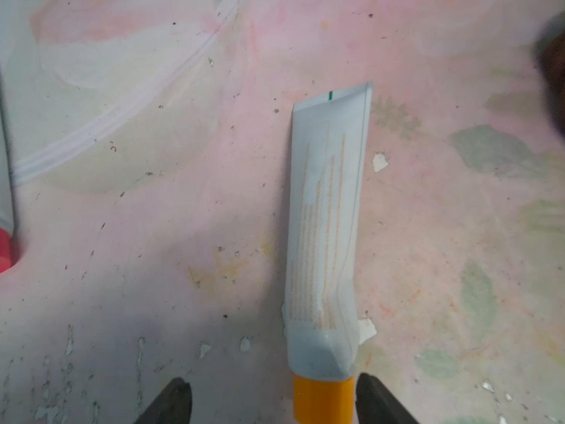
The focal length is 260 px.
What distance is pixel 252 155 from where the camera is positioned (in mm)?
164

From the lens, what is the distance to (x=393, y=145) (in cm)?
16.2

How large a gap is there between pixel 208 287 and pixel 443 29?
0.706ft

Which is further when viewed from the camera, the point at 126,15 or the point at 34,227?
the point at 126,15

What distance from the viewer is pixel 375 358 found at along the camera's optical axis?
128 mm

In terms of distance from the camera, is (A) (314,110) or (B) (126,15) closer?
(A) (314,110)

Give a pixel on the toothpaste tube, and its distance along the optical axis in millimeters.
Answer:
(327, 226), 127 millimeters

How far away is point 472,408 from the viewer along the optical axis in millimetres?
120

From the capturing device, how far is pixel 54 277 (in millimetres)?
148

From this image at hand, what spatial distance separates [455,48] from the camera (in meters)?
0.176

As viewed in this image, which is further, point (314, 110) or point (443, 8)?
point (443, 8)

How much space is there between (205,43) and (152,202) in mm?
114

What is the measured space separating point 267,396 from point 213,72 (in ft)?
0.626

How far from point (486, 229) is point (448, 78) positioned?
92mm

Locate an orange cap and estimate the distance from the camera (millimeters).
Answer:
[323, 403], 106 millimeters

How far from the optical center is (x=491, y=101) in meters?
0.165

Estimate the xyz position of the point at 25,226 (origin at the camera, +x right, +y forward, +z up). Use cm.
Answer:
(-16.4, 15.8, -0.8)

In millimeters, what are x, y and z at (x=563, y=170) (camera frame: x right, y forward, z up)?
(156, 150, 21)

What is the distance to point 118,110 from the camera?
0.582 ft
